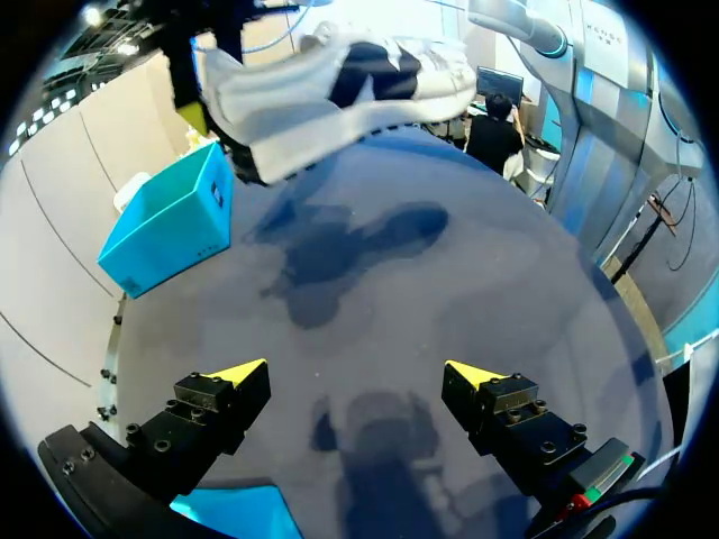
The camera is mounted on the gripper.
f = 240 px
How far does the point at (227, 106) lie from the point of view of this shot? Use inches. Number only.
4.5
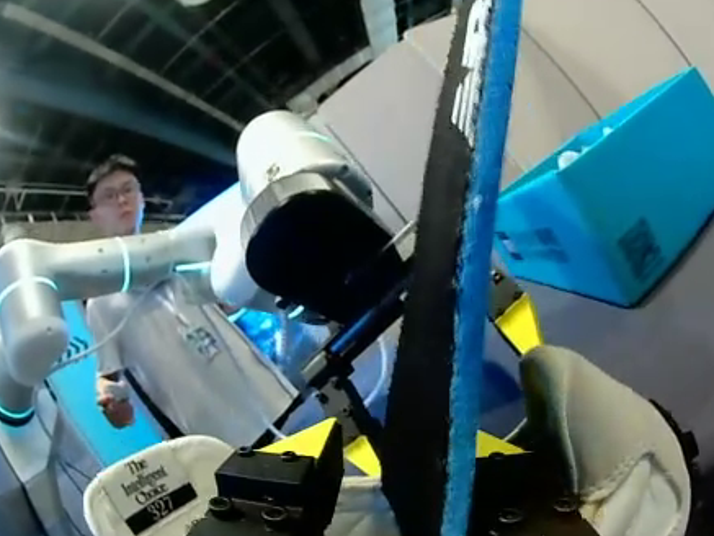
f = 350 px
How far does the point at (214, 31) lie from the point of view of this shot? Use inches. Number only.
138.0
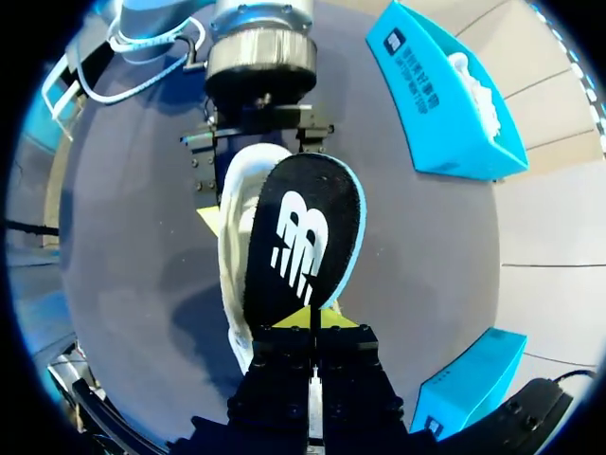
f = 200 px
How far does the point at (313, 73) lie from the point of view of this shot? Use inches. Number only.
3.2
